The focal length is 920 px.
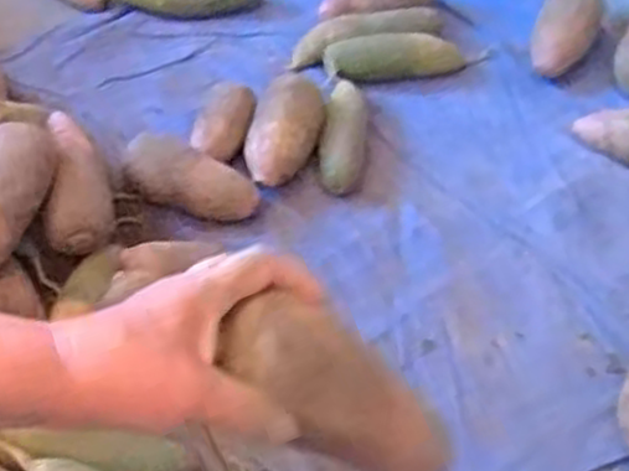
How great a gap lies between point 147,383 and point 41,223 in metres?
0.538

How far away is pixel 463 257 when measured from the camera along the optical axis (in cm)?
102.2

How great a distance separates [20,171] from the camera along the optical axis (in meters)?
0.873

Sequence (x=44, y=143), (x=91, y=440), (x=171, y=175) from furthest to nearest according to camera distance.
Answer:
(x=171, y=175) → (x=44, y=143) → (x=91, y=440)

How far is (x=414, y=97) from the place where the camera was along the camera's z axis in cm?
117.1

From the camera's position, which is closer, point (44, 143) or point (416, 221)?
point (44, 143)

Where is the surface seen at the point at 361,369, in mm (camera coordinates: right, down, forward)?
(20, 62, 439)

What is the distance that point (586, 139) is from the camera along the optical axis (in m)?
1.128

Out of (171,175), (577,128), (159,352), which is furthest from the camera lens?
(577,128)

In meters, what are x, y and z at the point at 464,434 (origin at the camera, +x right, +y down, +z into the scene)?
(0.135, 0.183, 0.891)

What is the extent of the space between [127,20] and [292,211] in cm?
39.2

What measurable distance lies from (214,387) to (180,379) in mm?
15

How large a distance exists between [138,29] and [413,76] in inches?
14.48

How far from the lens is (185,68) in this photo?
119.1 cm

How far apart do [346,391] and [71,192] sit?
1.765ft

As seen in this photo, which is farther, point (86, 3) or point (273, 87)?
point (86, 3)

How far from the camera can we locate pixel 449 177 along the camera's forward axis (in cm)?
108.1

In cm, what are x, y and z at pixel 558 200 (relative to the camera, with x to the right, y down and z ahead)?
(26.9, -4.1, 108.0)

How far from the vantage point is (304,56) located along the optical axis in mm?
1183

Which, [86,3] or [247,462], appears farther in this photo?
[86,3]

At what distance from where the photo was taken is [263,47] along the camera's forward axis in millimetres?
1214

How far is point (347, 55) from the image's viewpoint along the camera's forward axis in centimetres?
115.5

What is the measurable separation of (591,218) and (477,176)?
0.129 metres
